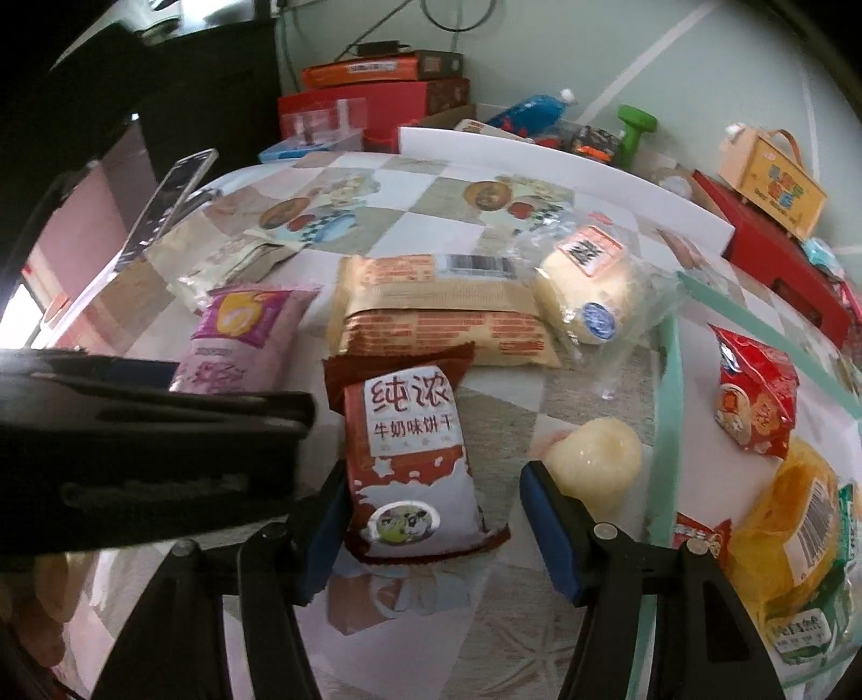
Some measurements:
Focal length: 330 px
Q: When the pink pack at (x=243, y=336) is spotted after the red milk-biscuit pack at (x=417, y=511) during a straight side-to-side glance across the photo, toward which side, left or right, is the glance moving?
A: left
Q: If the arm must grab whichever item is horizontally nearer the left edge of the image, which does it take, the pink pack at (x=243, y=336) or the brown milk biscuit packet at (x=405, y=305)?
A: the pink pack
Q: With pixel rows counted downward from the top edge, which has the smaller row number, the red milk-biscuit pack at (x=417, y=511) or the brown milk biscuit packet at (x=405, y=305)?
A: the brown milk biscuit packet
